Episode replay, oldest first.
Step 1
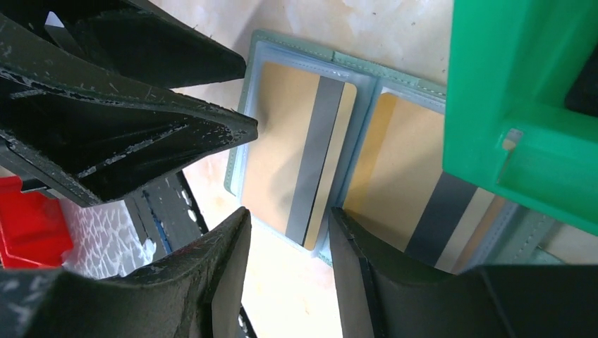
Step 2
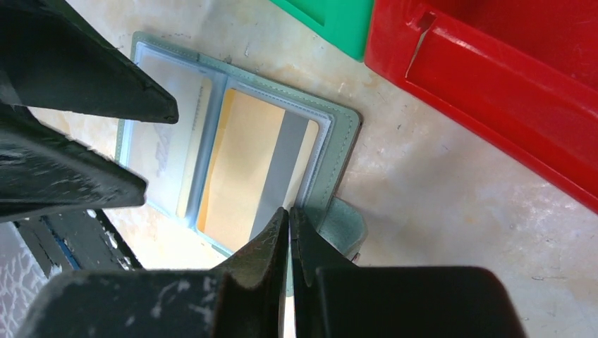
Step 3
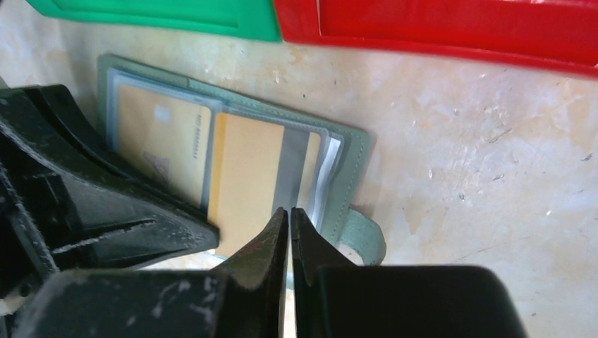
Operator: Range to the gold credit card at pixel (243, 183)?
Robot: 17 centimetres
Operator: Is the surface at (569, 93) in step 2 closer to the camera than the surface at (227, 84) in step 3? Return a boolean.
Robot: True
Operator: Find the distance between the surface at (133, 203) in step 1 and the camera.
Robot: 31 centimetres
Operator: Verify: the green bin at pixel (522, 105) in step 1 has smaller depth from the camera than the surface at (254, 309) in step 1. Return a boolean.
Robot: True
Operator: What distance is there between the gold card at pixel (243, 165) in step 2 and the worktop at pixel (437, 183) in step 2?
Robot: 10 centimetres
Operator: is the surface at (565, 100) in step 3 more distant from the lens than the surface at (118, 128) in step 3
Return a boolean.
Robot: False
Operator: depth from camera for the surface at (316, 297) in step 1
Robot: 18 centimetres
